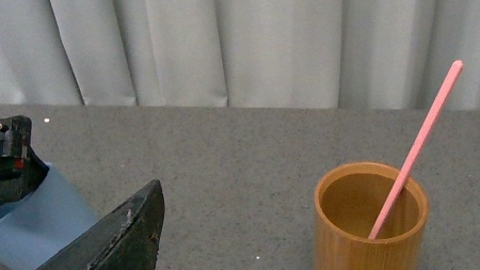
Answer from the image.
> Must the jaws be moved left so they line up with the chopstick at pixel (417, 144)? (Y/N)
N.
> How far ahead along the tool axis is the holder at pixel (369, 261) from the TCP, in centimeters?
~11.7 cm.
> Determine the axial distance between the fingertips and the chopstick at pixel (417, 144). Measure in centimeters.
~16.4 cm.
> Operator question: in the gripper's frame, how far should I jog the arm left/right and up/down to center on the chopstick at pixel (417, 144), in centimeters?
7.7 cm right and 10.8 cm down.
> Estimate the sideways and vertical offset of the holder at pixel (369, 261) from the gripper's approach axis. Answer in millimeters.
42 mm right and 172 mm down.
